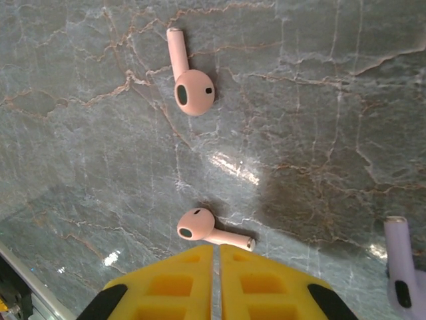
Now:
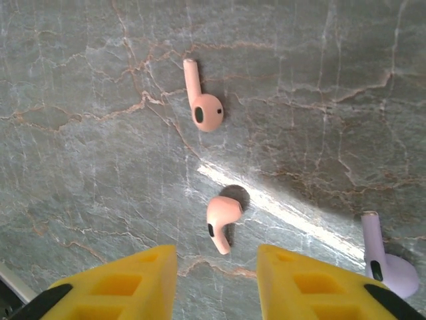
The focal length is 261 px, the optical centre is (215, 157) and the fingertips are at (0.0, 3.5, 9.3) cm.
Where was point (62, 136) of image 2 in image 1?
[51, 123]
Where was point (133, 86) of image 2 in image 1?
[116, 64]
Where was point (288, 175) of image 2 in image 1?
[292, 168]
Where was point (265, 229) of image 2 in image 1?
[265, 231]
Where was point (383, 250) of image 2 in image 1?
[413, 266]
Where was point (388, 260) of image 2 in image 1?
[419, 280]
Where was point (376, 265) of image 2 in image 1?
[403, 287]
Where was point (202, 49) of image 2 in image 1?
[189, 15]
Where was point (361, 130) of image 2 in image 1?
[388, 111]
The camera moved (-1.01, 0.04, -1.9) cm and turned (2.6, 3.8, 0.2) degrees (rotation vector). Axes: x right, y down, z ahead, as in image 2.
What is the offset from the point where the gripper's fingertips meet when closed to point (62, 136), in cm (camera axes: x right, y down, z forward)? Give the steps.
Match in image 1: (51, 123)
Lens distortion: small
Without the rotation = (51, 123) rotated by (-2.6, -3.8, -0.2) degrees = (27, 134)
Disparity in x = 27 - 62 = -35 px
Pixels from centre = 27 - 215 = -188 px
Depth = (focal length · move right - pixels from centre · move ahead) / disparity = (261 · (-1.01) - (-188) · (-1.9)) / (-35) = (-263.61 - 357.2) / (-35) = -620.81 / (-35) = 17.7 cm
Right of the camera = (x - centre x) · depth / focal length = (62 - 215) · 17.7 / 261 = -10.4 cm
Down from the camera = (y - centre y) · depth / focal length = (136 - 157) · 17.7 / 261 = -1.4 cm
Offset = (right, down, depth) - fingertips = (-10.4, -1.4, 17.7) - (0.0, 3.5, 9.3) = (-10.4, -4.9, 8.4) cm
Is that point where the fingertips would close? no
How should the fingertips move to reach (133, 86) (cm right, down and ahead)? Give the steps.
Match in image 1: (116, 64)
Lens distortion: small
Without the rotation = (116, 64) rotated by (-2.6, -3.8, -0.2) degrees = (97, 75)
Disparity in x = 97 - 133 = -36 px
Pixels from centre = 97 - 215 = -118 px
Depth = (focal length · move right - pixels from centre · move ahead) / disparity = (261 · (-1.01) - (-118) · (-1.9)) / (-36) = (-263.61 - 224.2) / (-36) = -487.81 / (-36) = 13.6 cm
Right of the camera = (x - centre x) · depth / focal length = (133 - 215) · 13.6 / 261 = -4.3 cm
Down from the camera = (y - centre y) · depth / focal length = (86 - 157) · 13.6 / 261 = -3.7 cm
Offset = (right, down, depth) - fingertips = (-4.3, -3.7, 13.6) - (0.0, 3.5, 9.3) = (-4.3, -7.2, 4.3) cm
Is that point where the fingertips would close? no
